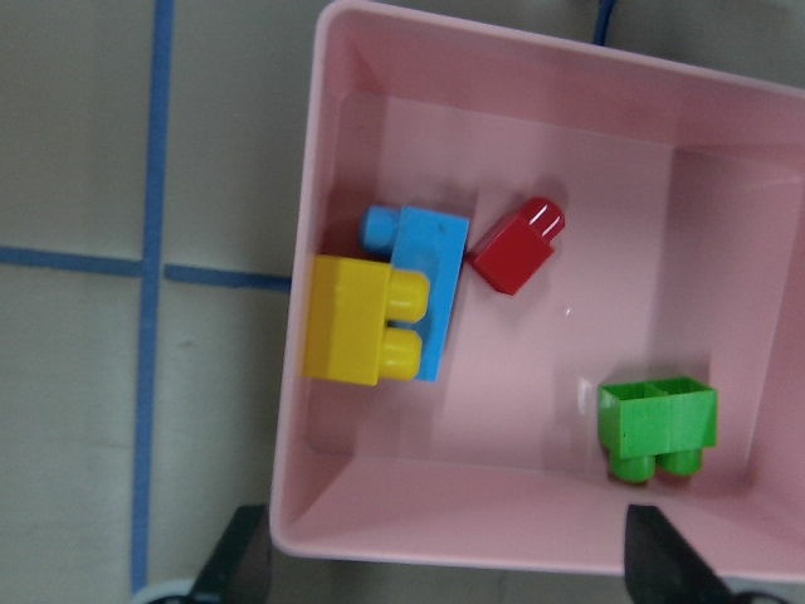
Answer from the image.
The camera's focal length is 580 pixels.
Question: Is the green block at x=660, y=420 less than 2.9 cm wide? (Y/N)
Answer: N.

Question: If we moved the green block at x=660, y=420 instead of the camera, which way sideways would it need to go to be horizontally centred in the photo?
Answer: left

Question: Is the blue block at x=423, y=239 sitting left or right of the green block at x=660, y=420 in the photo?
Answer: left

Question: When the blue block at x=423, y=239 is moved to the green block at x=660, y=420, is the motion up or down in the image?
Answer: down

